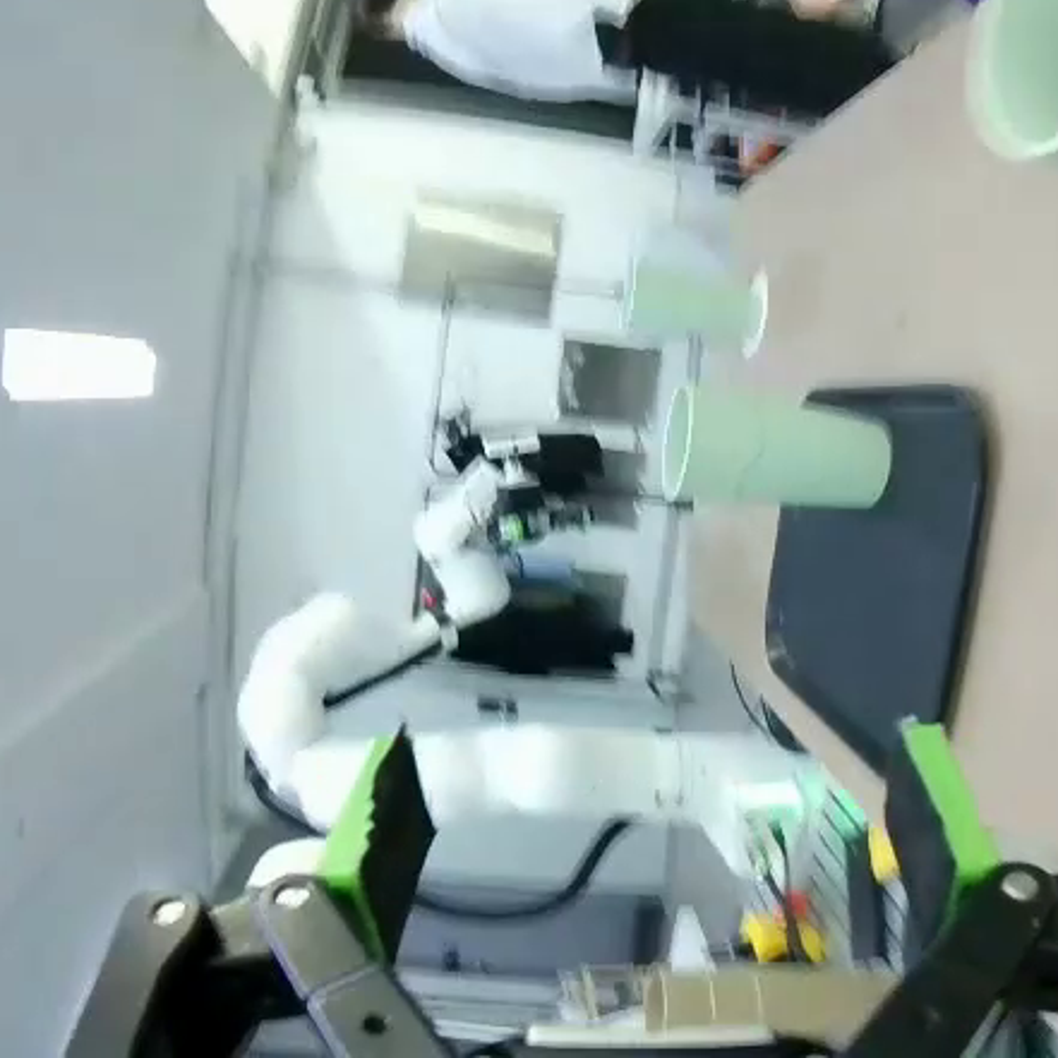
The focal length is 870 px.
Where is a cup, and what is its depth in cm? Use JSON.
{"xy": [732, 447], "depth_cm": 59.3}
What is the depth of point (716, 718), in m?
3.876
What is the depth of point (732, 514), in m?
1.044
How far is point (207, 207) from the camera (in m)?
3.448
